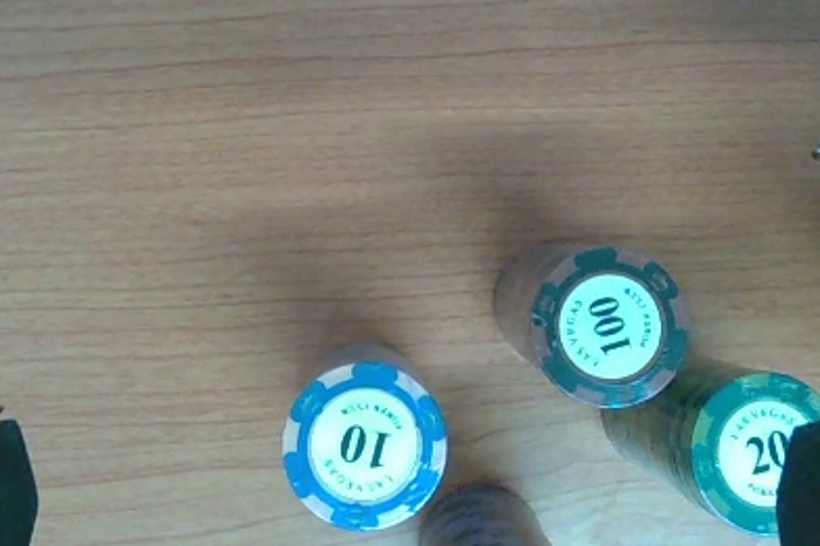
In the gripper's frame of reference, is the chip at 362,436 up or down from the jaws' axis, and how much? It's 0.068m down.
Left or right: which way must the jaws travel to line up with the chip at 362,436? Left, as far as I can tell.
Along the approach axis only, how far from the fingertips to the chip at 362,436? Roughly 0.081m.
